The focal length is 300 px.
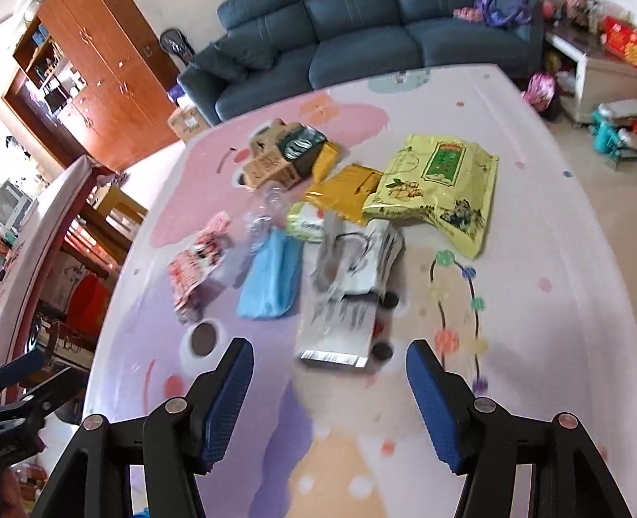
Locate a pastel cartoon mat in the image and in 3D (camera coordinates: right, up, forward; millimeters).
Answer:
(563, 278), at (217, -15, 204)

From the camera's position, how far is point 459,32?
1140mm

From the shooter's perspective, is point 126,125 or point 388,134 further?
point 126,125

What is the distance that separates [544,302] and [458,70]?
17.96 inches

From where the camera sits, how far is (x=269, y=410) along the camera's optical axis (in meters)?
0.245

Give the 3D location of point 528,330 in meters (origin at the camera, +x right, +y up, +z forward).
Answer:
(0.169, -0.056, 0.197)

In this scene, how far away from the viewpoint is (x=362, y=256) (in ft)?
0.849

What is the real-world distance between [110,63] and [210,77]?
4.225 feet

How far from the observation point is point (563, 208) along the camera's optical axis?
236 mm

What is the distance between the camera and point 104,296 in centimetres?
141.3

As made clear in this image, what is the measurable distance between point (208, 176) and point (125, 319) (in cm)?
28.3

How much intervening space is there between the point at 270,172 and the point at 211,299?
0.567 feet

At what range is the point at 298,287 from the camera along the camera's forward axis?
0.990ft

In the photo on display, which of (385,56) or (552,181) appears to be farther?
(385,56)

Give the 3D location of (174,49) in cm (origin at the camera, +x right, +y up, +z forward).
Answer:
(-126.6, 184.0, 196.6)

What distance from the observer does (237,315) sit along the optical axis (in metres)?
0.315

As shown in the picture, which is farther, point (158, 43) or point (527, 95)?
point (158, 43)

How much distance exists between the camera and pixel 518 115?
1.076ft
